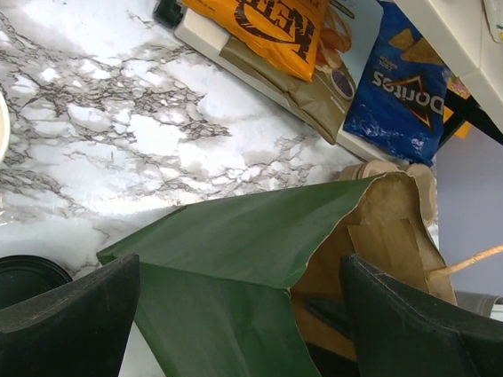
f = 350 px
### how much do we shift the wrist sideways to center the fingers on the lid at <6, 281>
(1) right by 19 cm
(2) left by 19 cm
(2) left by 19 cm

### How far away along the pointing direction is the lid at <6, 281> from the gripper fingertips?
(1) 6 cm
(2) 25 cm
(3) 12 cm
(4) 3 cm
(1) 6 cm

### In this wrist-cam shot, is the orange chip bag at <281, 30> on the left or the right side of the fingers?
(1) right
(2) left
(1) right

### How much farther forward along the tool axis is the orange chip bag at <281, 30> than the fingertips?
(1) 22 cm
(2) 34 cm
(2) 34 cm

